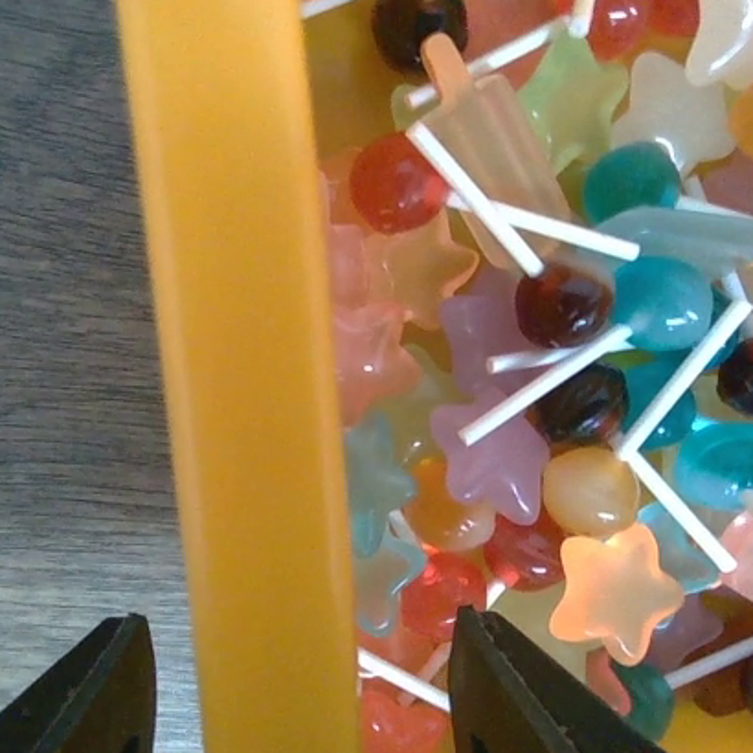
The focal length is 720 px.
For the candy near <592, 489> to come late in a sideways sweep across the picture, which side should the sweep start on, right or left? Left
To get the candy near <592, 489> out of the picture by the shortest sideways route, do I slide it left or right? Right
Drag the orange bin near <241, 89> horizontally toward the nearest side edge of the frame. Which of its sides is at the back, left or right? Right
